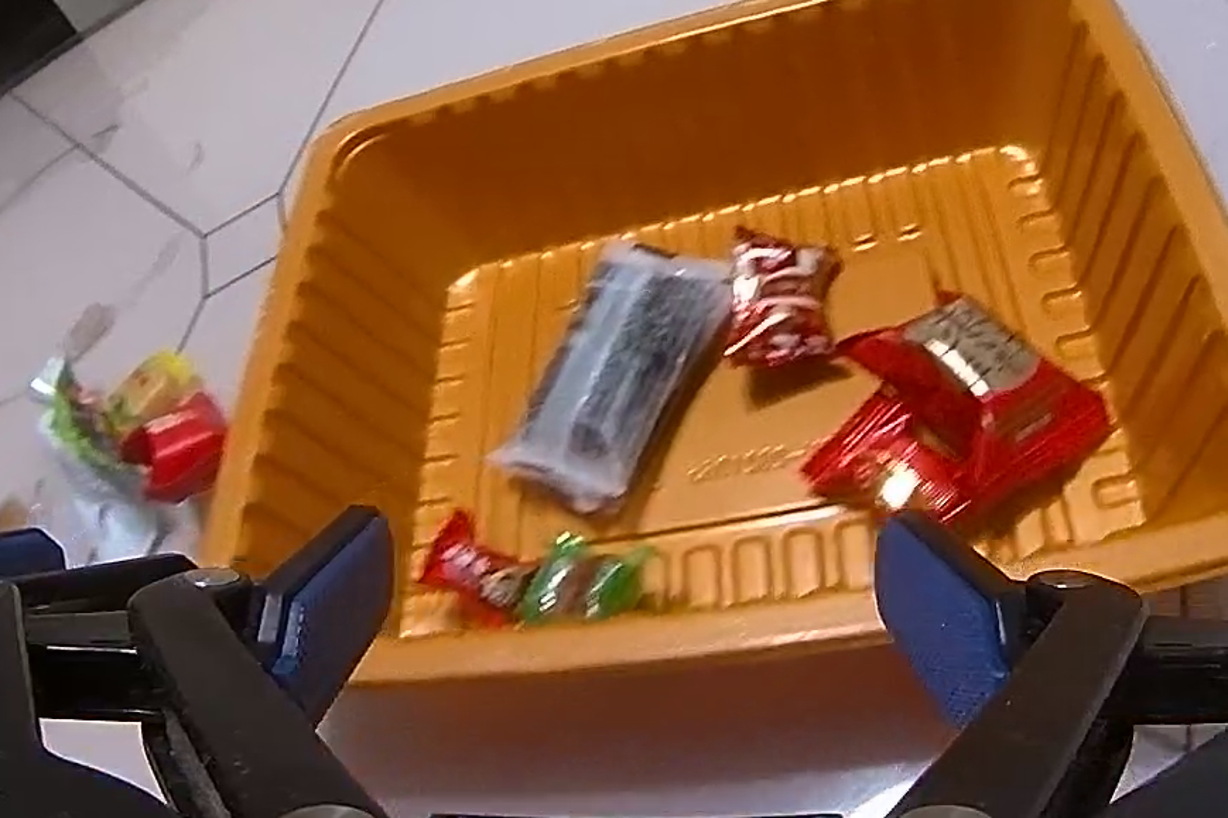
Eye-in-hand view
1. Is the red snack packet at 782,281 wider than what fits between fingers that open to 0.04 metres?
No.
2. Hey, in this wrist-cam shot, is the red snack packet down or up from the orange tray at 963,122?
Down.
